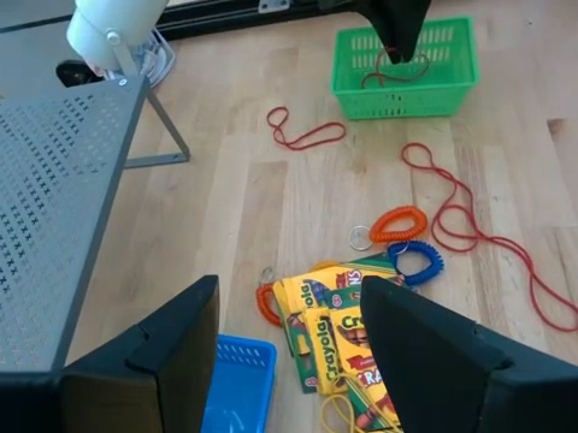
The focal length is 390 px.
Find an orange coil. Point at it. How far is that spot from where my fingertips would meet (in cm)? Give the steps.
Where the fingertips would meet: pixel (292, 288), depth ~ 11.0 cm
Orange coil: pixel (406, 212), depth ~ 39.9 cm
Ahead = object depth - fingertip depth = 39.9 - 11.0 = 28.9 cm
Right of the fingertips ~ 14.4 cm
Down from the fingertips ~ -2.8 cm
Straight-line distance = sqrt(ahead**2 + right**2 + down**2) = sqrt(28.9**2 + 14.4**2 + (-2.8)**2) = 32.4 cm
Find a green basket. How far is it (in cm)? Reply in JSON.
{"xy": [425, 96], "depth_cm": 42.4}
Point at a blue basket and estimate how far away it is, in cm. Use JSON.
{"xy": [246, 356], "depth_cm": 34.4}
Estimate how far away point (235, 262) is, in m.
0.42
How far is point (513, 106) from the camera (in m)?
0.44
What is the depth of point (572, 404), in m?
0.04
